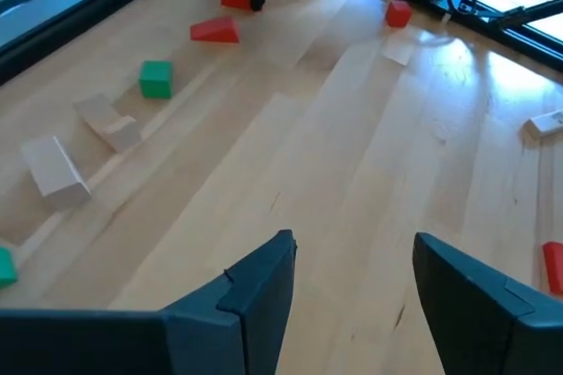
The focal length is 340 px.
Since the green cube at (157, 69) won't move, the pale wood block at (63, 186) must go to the right in the image to meet it.
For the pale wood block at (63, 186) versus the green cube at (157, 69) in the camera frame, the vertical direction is down.
